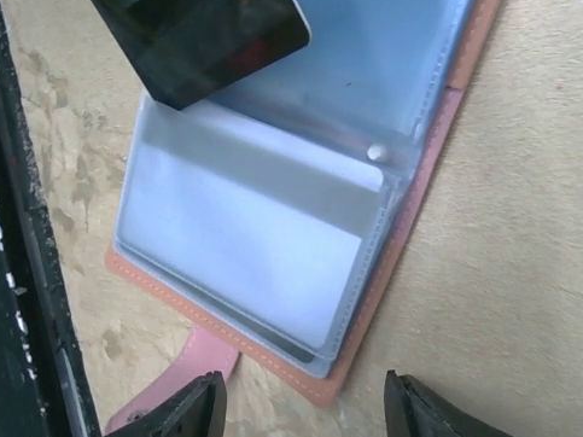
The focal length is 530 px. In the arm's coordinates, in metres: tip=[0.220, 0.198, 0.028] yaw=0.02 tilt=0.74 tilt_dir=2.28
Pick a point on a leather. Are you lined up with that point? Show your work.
Leather: at (319, 389)
Where the gripper would land if lowered vertically: (330, 377)
Gap right in the picture ≈ -0.005 m
Gap up in the picture ≈ -0.007 m
Picture right, in the arm's axes = (cos(yaw), sin(yaw)) = (cos(0.02), sin(0.02)) = (1.000, 0.020)
Picture up, in the arm's axes = (-sin(yaw), cos(yaw)) = (-0.020, 1.000)
Move = gap right × picture right + gap up × picture up = -0.005 × (1.000, 0.020) + (-0.007) × (-0.020, 1.000) = (-0.005, -0.007) m
Goal = tip + move = (0.220, 0.198) + (-0.005, -0.007) = (0.215, 0.191) m
Length of the move = √((-0.005)² + (-0.007)²) = 0.009 m
Lined up (within 0.02 m)? 0.009 < 0.02, so yes
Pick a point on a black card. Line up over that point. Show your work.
Black card: at (205, 25)
Where the gripper would land if lowered vertically: (330, 377)
Gap right in the picture ≈ -0.019 m
Gap up in the picture ≈ 0.096 m
Picture right, in the arm's axes = (cos(yaw), sin(yaw)) = (cos(0.02), sin(0.02)) = (1.000, 0.020)
Picture up, in the arm's axes = (-sin(yaw), cos(yaw)) = (-0.020, 1.000)
Move = gap right × picture right + gap up × picture up = -0.019 × (1.000, 0.020) + 0.096 × (-0.020, 1.000) = (-0.021, 0.096) m
Goal = tip + move = (0.220, 0.198) + (-0.021, 0.096) = (0.199, 0.294) m
Length of the move = √((-0.021)² + 0.096²) = 0.098 m
Lined up already (within 0.02 m)? 0.098 ≥ 0.02, so no
